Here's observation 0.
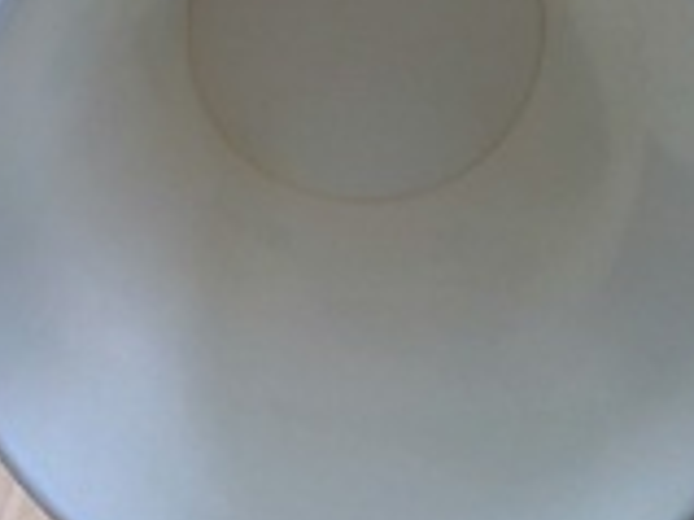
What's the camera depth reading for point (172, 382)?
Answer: 10.1 centimetres
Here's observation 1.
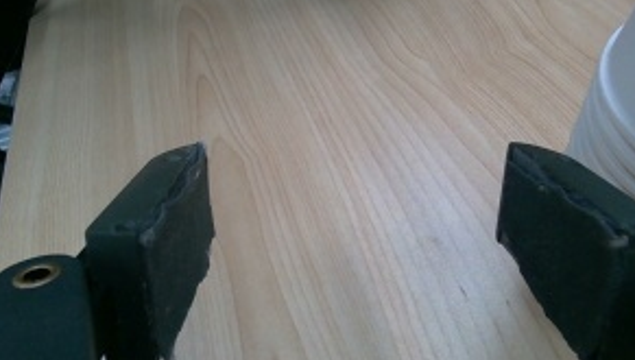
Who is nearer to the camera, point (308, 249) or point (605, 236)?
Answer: Point (605, 236)
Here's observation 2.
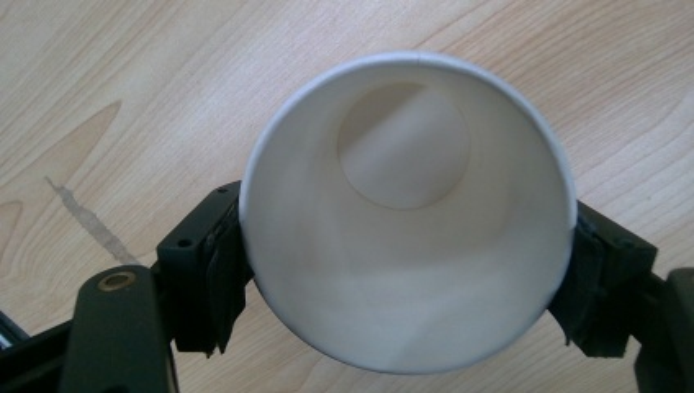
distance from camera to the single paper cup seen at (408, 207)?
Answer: 15.5 centimetres
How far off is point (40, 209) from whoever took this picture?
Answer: 16.6 centimetres
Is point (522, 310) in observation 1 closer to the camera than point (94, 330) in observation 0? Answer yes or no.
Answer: No
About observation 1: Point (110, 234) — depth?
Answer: 6.8 centimetres
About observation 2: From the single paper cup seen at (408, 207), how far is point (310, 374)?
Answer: 10.2 centimetres
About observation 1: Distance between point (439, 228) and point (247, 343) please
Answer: 9.6 centimetres
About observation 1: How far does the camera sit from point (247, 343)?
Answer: 19.6 centimetres
